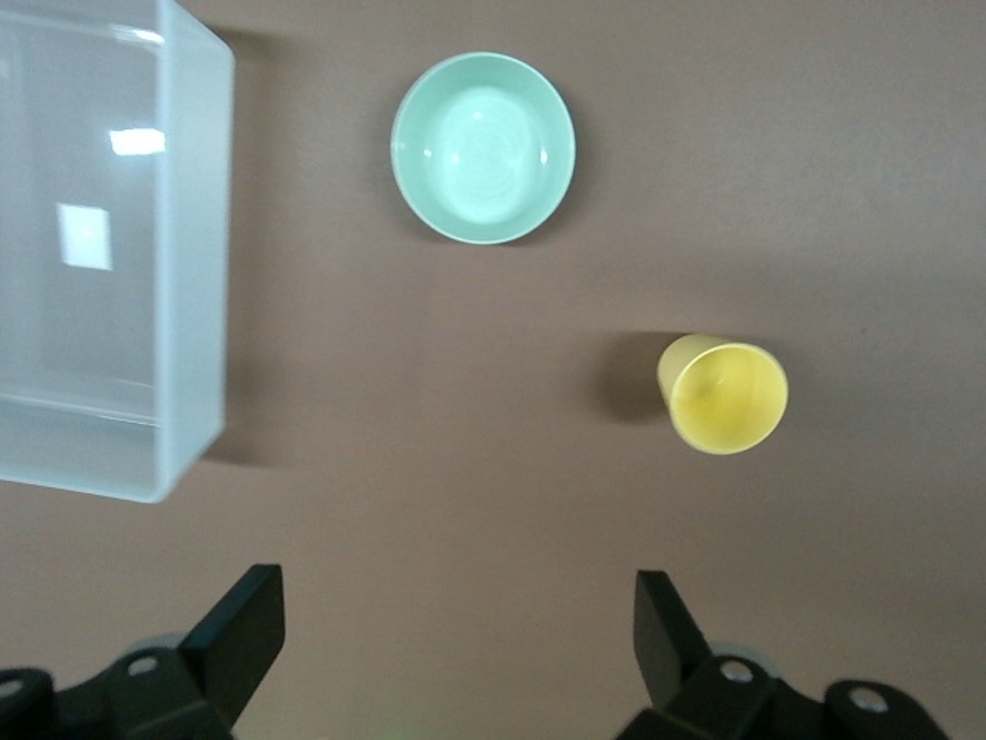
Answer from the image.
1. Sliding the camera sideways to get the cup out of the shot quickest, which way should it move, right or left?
left
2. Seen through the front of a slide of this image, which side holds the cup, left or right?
right
